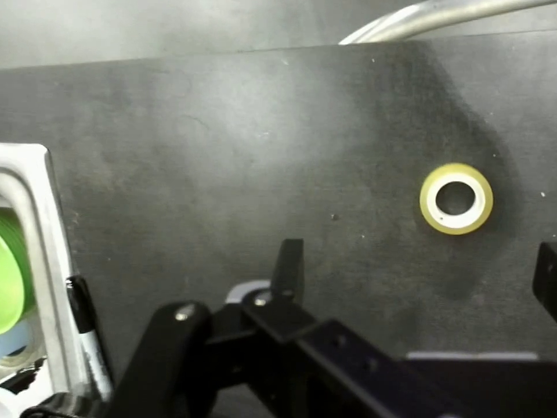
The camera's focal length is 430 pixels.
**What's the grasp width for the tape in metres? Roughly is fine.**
0.05m

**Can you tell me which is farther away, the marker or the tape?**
The marker

